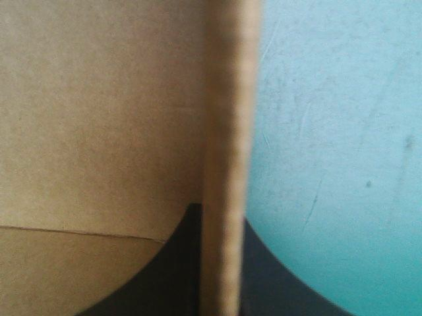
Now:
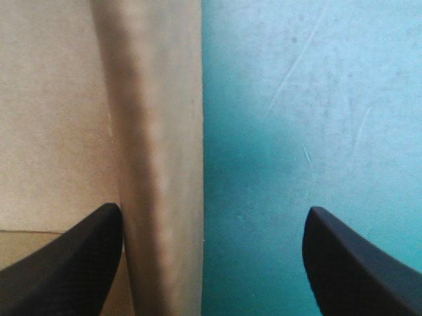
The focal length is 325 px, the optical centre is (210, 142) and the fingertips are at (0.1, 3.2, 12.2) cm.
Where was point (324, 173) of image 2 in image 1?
[279, 152]
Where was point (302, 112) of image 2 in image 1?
[261, 107]
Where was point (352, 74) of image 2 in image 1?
[295, 79]
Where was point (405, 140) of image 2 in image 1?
[337, 127]
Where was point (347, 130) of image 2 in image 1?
[294, 120]
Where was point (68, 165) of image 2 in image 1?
[88, 163]
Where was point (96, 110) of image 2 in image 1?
[121, 108]
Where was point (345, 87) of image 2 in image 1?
[291, 89]
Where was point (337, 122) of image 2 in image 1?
[286, 114]
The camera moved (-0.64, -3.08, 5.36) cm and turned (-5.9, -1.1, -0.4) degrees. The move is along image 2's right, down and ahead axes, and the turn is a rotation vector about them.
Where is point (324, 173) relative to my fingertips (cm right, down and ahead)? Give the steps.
Same point in image 1: (279, 152)
Lens distortion: small
With the camera's turn undone = (279, 152) rotated by (5.9, 1.1, 0.4) degrees = (286, 119)
Shift in y = 119 - 173 = -54 px
Pixels from centre = 119 - 142 = -23 px
Depth = (focal length * move down - pixels from centre * move ahead) / shift = (325 * (-3.08) - (-23) * 5.36) / (-54) = (-1001 - (-123.28)) / (-54) = -877.72 / (-54) = 16.3 cm
Right of the camera = (x - centre x) * depth / focal length = (324 - 210) * 16.3 / 325 = 5.7 cm
Down from the camera = (y - centre y) * depth / focal length = (173 - 142) * 16.3 / 325 = 1.6 cm
From the fingertips = (right, down, depth) - fingertips = (5.7, 1.6, 16.3) - (0.1, 3.2, 12.2) = (5.6, -1.6, 4.1) cm
Would the fingertips close on that exact spot? no
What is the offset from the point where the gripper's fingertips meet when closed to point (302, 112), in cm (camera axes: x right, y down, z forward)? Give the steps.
Same point in image 1: (261, 107)
Lens distortion: small
With the camera's turn undone = (261, 107) rotated by (5.9, 1.1, 0.4) degrees = (269, 73)
Shift in y = 73 - 112 = -39 px
Pixels from centre = 73 - 142 = -69 px
Depth = (focal length * move down - pixels from centre * move ahead) / shift = (325 * (-3.08) - (-69) * 5.36) / (-39) = (-1001 - (-369.84)) / (-39) = -631.16 / (-39) = 16.2 cm
Right of the camera = (x - centre x) * depth / focal length = (302 - 210) * 16.2 / 325 = 4.6 cm
Down from the camera = (y - centre y) * depth / focal length = (112 - 142) * 16.2 / 325 = -1.5 cm
From the fingertips = (right, down, depth) - fingertips = (4.6, -1.5, 16.2) - (0.1, 3.2, 12.2) = (4.5, -4.7, 4.0) cm
Would the fingertips close on that exact spot? no
